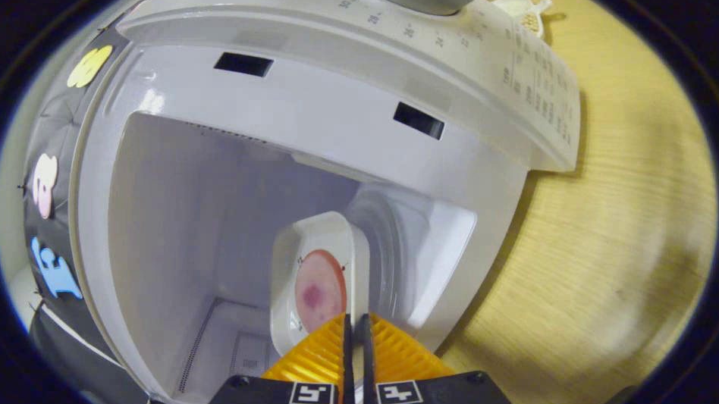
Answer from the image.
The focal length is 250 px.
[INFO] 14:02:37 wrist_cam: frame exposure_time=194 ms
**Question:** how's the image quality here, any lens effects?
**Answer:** Fisheye distortion, dark corners, slightly soft

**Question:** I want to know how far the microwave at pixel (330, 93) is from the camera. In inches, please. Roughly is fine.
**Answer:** Around 3 inches.

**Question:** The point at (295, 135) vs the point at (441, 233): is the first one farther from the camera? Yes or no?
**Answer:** No.

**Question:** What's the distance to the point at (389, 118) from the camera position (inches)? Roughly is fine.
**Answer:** Around 4 inches.

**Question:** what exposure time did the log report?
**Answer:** The log reported an exposure time of 194 ms.

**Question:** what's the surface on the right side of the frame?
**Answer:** It's a light, yellowish wood-look tabletop.

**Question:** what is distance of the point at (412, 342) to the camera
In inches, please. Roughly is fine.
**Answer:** Around 4 inches.

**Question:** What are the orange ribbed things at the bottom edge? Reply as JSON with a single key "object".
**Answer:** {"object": "gripper fingers"}

